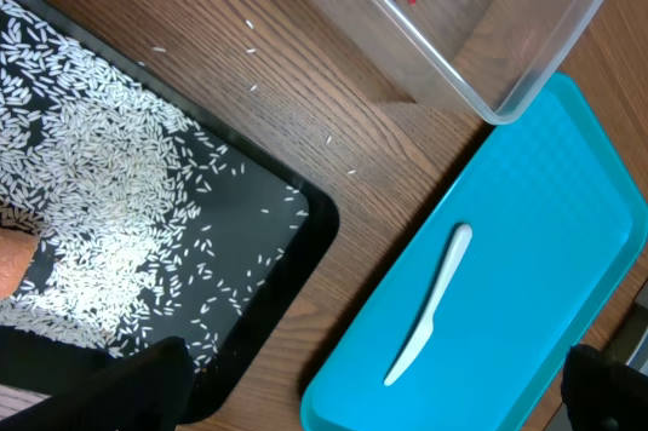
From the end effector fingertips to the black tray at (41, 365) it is 252 millimeters.
